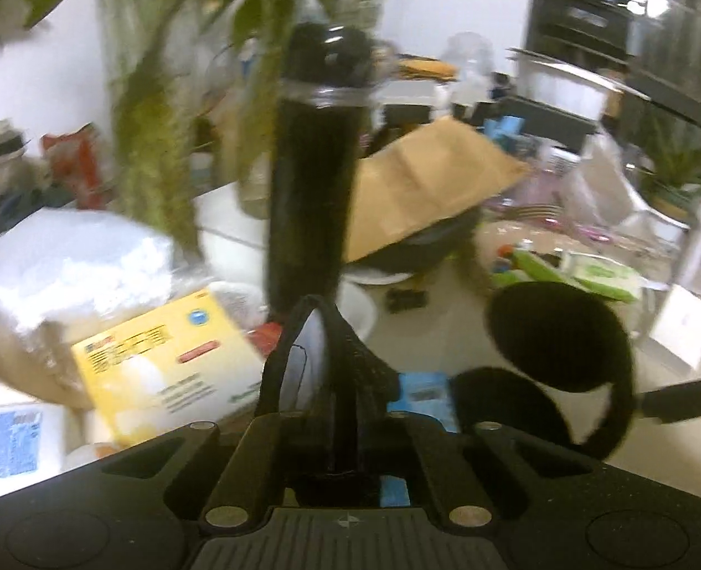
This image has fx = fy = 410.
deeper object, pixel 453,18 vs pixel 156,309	Pixel 453,18
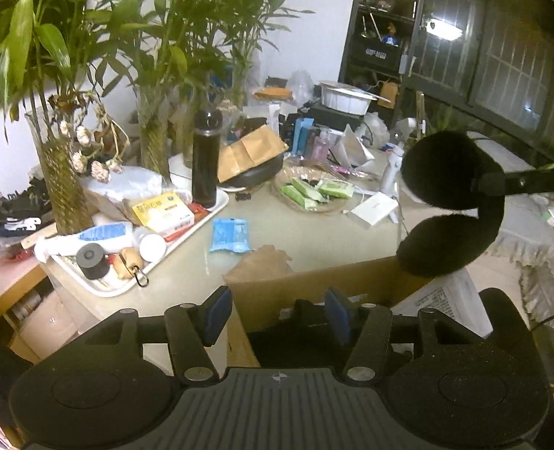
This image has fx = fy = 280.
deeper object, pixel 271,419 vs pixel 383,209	Pixel 383,209
